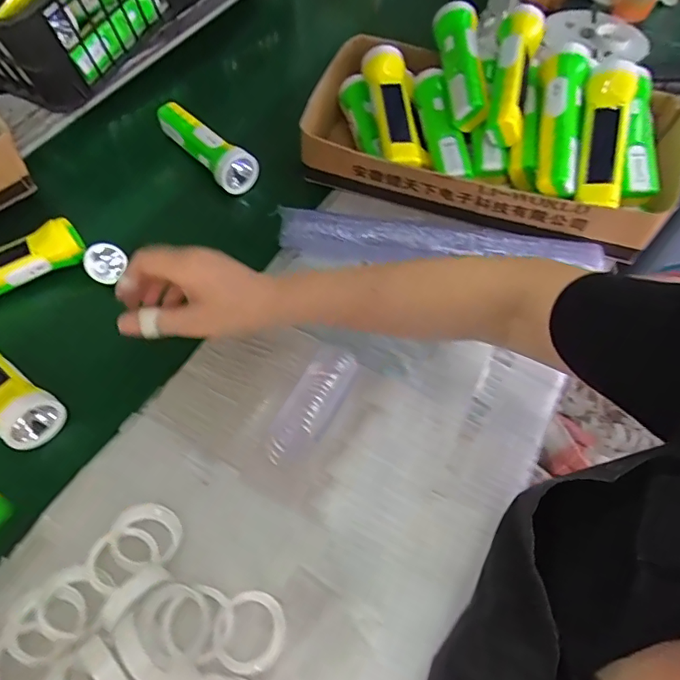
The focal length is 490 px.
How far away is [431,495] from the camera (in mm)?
431

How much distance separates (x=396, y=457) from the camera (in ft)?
1.485

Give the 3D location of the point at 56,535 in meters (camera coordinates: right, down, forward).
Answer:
(-0.240, 0.165, 0.413)

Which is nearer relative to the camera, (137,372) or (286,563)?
(286,563)

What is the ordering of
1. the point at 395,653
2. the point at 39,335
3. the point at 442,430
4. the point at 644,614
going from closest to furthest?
the point at 644,614 → the point at 395,653 → the point at 442,430 → the point at 39,335

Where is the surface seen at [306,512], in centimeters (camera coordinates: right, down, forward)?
(-2.9, 14.9, 42.6)

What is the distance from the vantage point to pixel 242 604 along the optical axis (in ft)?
1.248

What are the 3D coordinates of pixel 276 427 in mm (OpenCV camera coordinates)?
(-59, 82, 462)

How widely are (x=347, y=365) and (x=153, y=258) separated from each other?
201 millimetres

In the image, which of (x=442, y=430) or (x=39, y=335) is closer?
(x=442, y=430)

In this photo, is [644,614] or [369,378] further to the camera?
[369,378]

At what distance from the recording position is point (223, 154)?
586 millimetres

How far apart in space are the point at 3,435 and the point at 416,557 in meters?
0.374

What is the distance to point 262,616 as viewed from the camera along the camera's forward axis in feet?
1.243

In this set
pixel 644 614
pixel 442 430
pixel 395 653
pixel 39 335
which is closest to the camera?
pixel 644 614

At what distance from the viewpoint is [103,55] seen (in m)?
0.638

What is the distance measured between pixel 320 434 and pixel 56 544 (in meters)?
0.239

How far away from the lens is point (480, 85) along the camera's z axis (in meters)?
0.513

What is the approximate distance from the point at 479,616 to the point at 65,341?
50.2 centimetres

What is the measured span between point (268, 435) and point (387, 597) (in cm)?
17.0

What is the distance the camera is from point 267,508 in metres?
0.428

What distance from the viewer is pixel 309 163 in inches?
23.18

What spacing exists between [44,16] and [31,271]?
29.3cm
